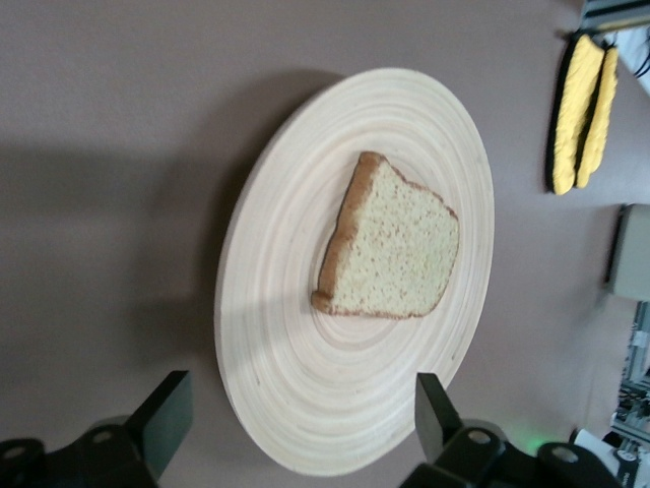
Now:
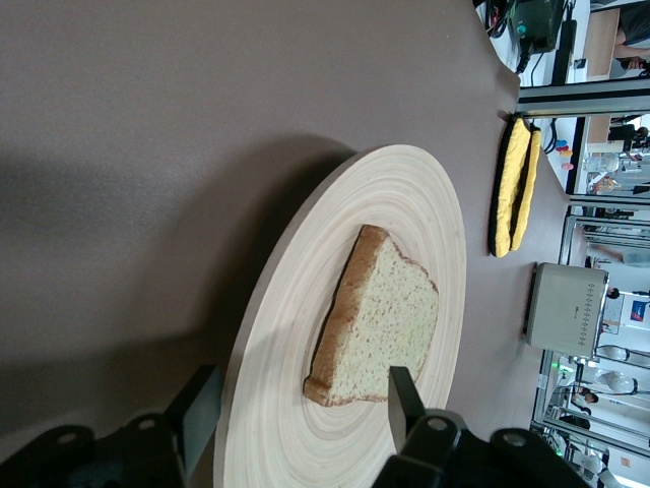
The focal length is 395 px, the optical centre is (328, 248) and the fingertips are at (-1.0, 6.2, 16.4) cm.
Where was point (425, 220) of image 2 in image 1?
[438, 146]
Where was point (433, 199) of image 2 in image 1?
[444, 124]
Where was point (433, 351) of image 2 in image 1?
[459, 279]
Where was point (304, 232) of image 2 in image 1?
[282, 154]
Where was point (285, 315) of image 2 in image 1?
[280, 232]
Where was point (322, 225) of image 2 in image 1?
[306, 148]
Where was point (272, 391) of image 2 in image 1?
[275, 296]
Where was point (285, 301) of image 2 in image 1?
[277, 218]
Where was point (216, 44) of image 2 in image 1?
out of view
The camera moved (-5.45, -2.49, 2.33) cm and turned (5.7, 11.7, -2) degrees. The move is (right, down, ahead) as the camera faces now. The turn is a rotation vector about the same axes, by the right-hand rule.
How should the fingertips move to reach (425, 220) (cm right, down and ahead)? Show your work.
Same point in image 1: (438, 146)
Lens distortion: small
Without the rotation = (438, 146) rotated by (-5.7, -11.7, 2) degrees = (356, 192)
Parallax in x = 356 − 425 = -69 px
Pixels from centre = 356 − 328 = 28 px
Depth = (focal length × move right − pixels from centre × move ahead) ÷ parallax = (395 × (-5.45) − 28 × 2.33) ÷ (-69) = (-2152.75 − 65.24) ÷ (-69) = -2217.99 ÷ (-69) = 32.1 cm
Right of the camera = (x − centre x) × depth ÷ focal length = (425 − 328) × 32.1 ÷ 395 = 7.9 cm
Down from the camera = (y − centre y) × depth ÷ focal length = (220 − 248) × 32.1 ÷ 395 = -2.3 cm
From the fingertips = (right, down, depth) − fingertips = (7.9, -2.3, 32.1) − (-1.0, 6.2, 16.4) = (8.9, -8.5, 15.7) cm
Would the fingertips close on that exact spot? no
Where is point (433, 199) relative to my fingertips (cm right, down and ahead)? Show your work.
Same point in image 1: (444, 124)
Lens distortion: small
Without the rotation = (444, 124) rotated by (-5.7, -11.7, 2) degrees = (362, 172)
Parallax in x = 362 − 433 = -71 px
Pixels from centre = 362 − 328 = 34 px
Depth = (focal length × move right − pixels from centre × move ahead) ÷ parallax = (395 × (-5.45) − 34 × 2.33) ÷ (-71) = (-2152.75 − 79.22) ÷ (-71) = -2231.97 ÷ (-71) = 31.4 cm
Right of the camera = (x − centre x) × depth ÷ focal length = (433 − 328) × 31.4 ÷ 395 = 8.3 cm
Down from the camera = (y − centre y) × depth ÷ focal length = (199 − 248) × 31.4 ÷ 395 = -3.9 cm
From the fingertips = (right, down, depth) − fingertips = (8.3, -3.9, 31.4) − (-1.0, 6.2, 16.4) = (9.3, -10.1, 15.0) cm
Would the fingertips close on that exact spot? no
